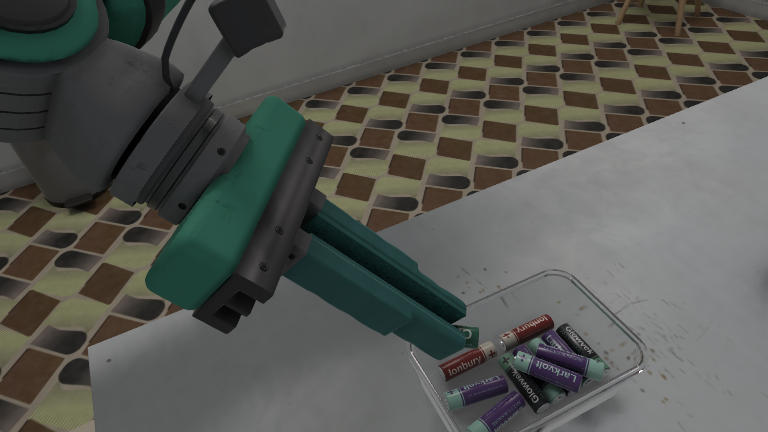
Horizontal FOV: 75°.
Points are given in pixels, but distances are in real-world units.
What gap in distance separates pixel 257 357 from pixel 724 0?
3.34m

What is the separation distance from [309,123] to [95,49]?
4.69 inches

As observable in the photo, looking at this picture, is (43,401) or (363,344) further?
(43,401)

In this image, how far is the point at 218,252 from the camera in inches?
8.50

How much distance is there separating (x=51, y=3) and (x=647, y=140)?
0.64 m

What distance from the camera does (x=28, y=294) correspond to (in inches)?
61.95

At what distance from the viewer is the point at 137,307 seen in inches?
58.94

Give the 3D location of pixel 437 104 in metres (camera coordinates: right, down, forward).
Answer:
(0.239, -0.499, 2.261)

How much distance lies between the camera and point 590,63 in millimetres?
2441

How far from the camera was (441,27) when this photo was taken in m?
2.57

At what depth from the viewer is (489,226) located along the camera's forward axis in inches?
21.57

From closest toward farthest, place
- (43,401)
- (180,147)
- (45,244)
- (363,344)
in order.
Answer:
(180,147)
(363,344)
(43,401)
(45,244)

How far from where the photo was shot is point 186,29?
2006mm

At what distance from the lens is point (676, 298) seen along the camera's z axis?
0.46m

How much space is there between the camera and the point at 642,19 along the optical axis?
2.79 metres

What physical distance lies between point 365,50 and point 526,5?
3.226 ft

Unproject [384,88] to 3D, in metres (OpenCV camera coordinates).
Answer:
(0.002, -0.610, 2.417)

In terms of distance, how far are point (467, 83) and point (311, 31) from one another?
75.7 centimetres

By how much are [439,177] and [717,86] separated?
1.35 metres

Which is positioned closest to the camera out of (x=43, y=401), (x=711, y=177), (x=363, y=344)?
(x=363, y=344)

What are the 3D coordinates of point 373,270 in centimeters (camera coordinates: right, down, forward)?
(-0.6, 3.4, 31.1)

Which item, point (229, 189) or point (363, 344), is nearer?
point (229, 189)

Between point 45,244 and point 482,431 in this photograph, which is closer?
point 482,431
